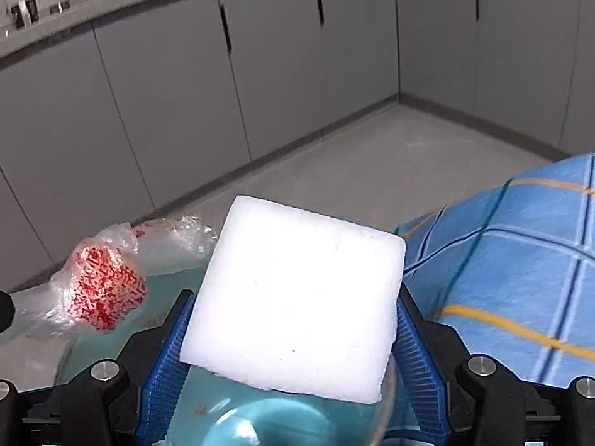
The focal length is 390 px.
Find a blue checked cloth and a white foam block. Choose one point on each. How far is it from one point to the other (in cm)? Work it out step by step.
Blue checked cloth: pixel (546, 270), depth ~ 21.0 cm
White foam block: pixel (298, 293), depth ~ 10.7 cm
Offset in the image plane ~ 16.7 cm
Depth offset = 21.0 - 10.7 = 10.3 cm
Total distance = sqrt(offset in the image plane**2 + depth offset**2) = sqrt(16.7**2 + 10.3**2) = 19.6 cm
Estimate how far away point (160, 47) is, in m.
1.031
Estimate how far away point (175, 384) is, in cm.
8.8
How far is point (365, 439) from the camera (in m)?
0.172
